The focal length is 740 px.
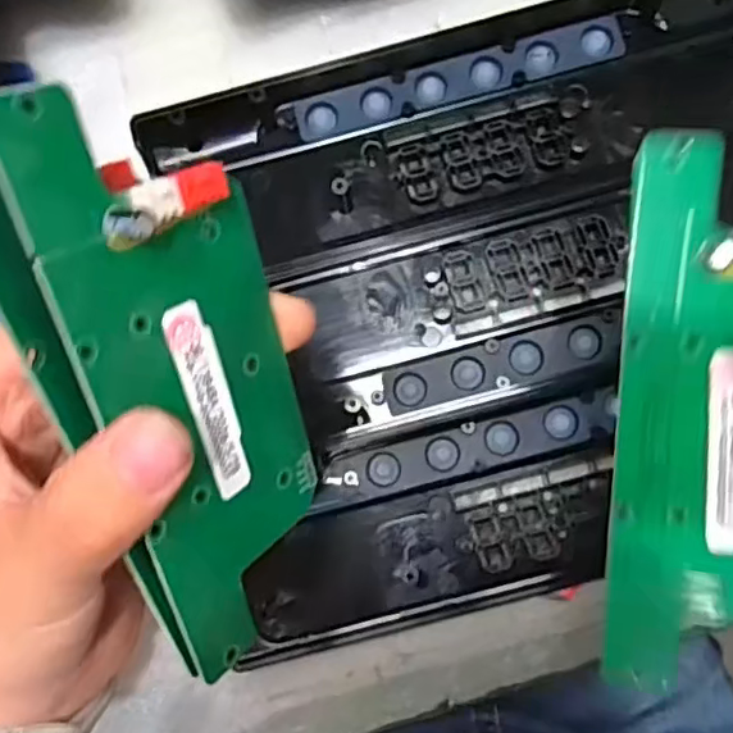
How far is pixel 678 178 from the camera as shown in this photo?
0.583 feet

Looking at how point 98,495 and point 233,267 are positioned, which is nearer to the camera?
point 98,495

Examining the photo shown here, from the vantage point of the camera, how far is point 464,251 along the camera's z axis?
278 millimetres

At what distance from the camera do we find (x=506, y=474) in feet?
0.862

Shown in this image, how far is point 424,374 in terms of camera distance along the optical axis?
0.272 meters

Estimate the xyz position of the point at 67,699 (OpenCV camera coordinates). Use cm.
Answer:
(-8.0, 8.9, 19.7)

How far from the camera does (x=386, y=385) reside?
27.1 cm

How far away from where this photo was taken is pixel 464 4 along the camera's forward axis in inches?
11.83

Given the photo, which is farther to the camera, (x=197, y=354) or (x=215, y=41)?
(x=215, y=41)

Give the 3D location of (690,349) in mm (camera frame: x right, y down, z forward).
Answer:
(80, -4, 183)

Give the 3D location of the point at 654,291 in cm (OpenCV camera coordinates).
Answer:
(7.1, -1.8, 18.2)

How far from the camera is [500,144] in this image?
284 mm

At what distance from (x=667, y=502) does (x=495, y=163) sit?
15.1 cm

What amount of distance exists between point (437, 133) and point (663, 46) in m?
0.093

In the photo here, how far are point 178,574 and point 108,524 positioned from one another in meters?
0.031

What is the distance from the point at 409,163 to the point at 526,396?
0.099 meters

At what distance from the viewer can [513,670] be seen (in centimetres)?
26.5

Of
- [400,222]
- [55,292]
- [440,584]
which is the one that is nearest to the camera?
[55,292]

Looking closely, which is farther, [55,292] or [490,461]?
[490,461]

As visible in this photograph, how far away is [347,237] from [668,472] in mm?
153

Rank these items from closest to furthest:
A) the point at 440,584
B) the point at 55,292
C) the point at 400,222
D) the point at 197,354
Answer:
1. the point at 55,292
2. the point at 197,354
3. the point at 440,584
4. the point at 400,222

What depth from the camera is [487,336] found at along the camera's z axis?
0.892ft

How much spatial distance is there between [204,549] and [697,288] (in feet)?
0.445
